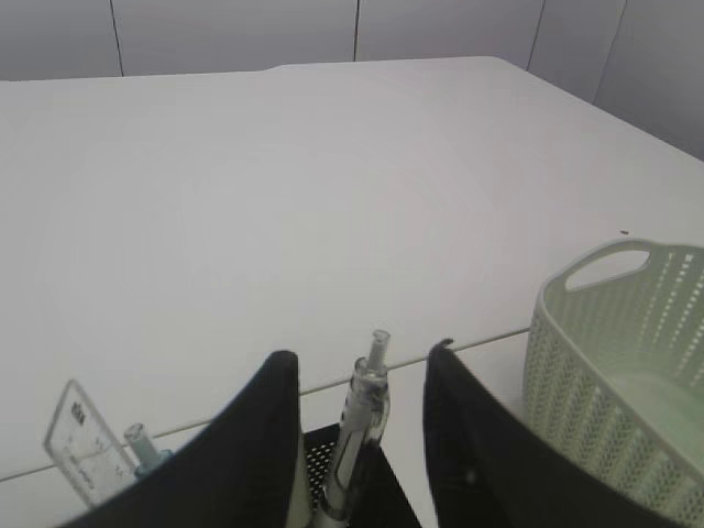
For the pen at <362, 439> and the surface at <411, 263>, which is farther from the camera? The surface at <411, 263>, I'd say.
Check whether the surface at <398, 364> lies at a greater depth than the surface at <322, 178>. nope
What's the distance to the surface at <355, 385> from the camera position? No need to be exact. Estimated at 0.16 meters.
